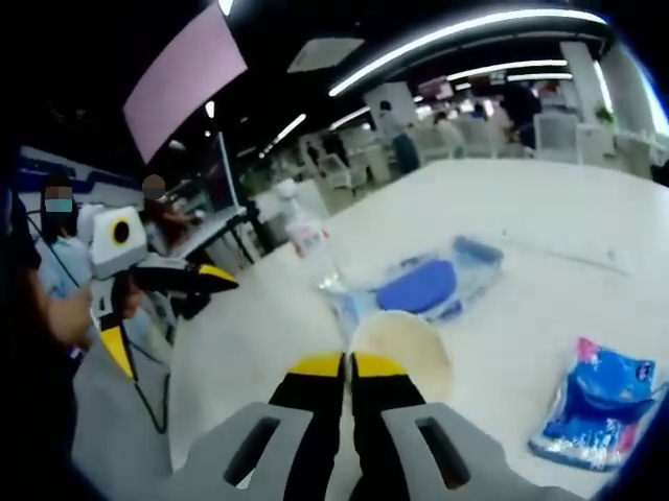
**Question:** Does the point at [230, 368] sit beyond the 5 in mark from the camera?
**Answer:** Yes

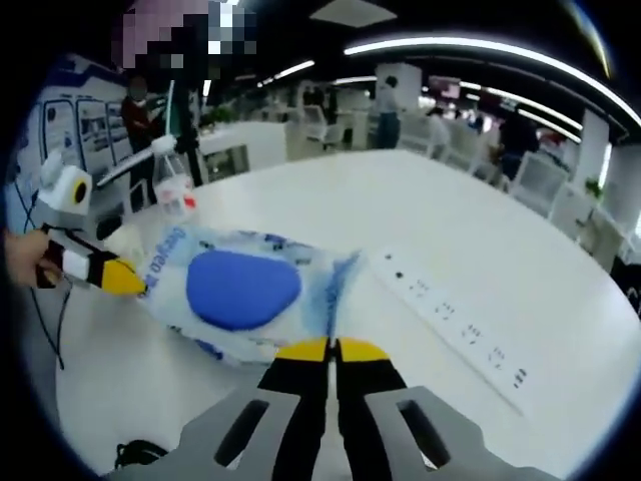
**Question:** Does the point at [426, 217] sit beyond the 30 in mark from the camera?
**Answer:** No

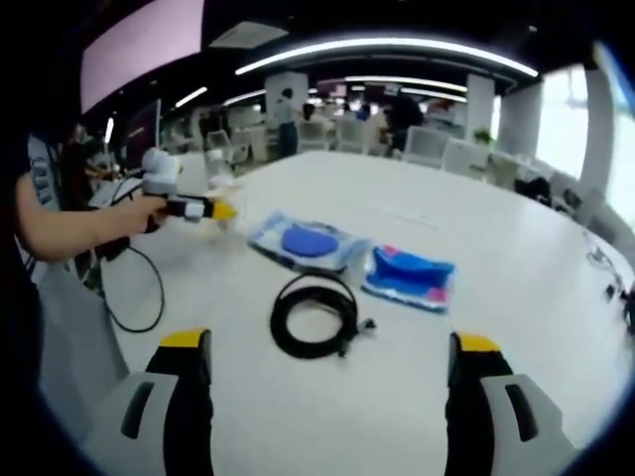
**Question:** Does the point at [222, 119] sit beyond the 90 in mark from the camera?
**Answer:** Yes

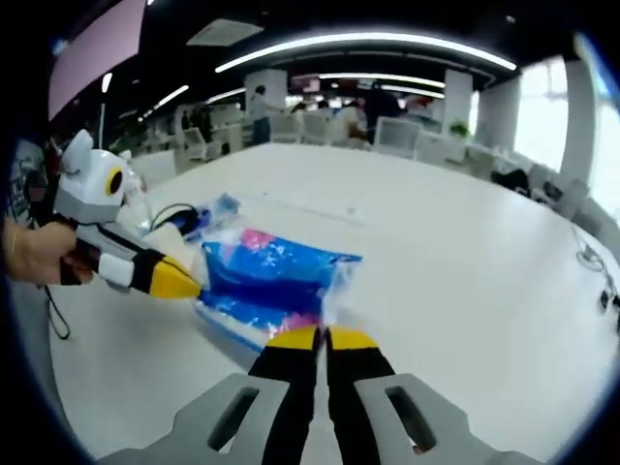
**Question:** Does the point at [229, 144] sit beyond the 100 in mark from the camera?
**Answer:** Yes

